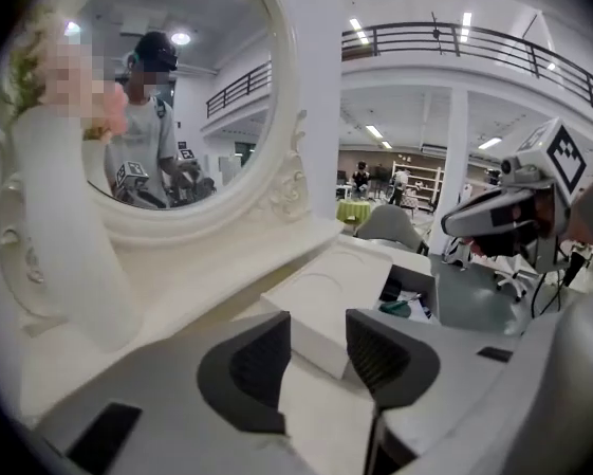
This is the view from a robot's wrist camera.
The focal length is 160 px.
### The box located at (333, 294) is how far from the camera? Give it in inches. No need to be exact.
9

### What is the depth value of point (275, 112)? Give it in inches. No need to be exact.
13

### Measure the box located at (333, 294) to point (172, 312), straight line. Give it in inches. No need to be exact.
9

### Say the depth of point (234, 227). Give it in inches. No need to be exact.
13

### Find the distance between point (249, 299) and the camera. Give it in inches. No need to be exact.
12

